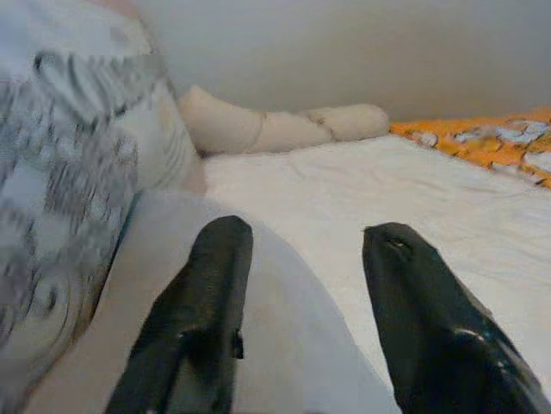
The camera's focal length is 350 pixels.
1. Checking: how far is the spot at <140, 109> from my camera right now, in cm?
42.5 centimeters
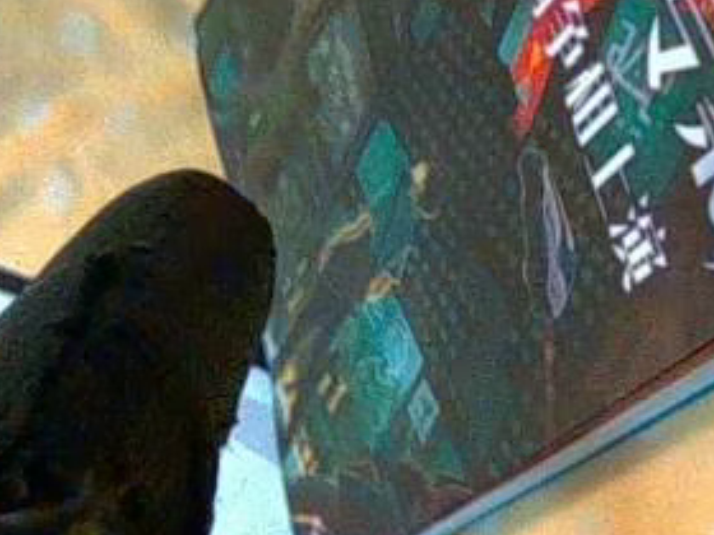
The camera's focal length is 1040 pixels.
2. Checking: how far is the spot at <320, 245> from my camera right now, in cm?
20.1 centimeters
